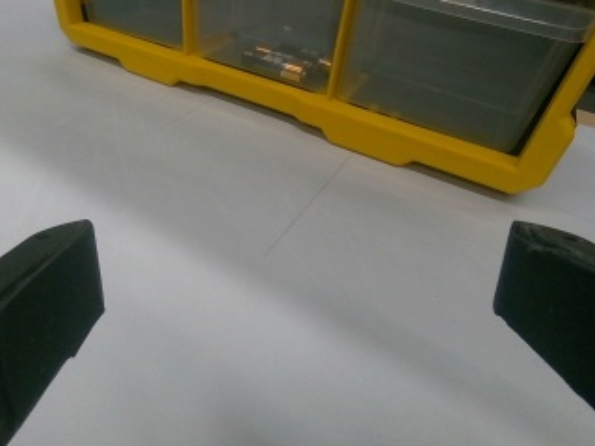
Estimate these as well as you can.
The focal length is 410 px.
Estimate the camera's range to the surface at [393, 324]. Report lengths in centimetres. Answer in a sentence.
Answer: The depth of the surface at [393, 324] is 17.6 cm.
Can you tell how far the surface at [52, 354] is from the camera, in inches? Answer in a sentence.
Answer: The distance between the lens and the surface at [52, 354] is 2.6 in.
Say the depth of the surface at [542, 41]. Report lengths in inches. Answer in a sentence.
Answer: Looking through the camera, the surface at [542, 41] is about 8.1 in away.
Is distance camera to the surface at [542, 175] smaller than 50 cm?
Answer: yes
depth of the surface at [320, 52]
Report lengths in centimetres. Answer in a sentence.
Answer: The z-distance from the camera to the surface at [320, 52] is 26.0 cm.
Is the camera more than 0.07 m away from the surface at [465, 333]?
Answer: yes
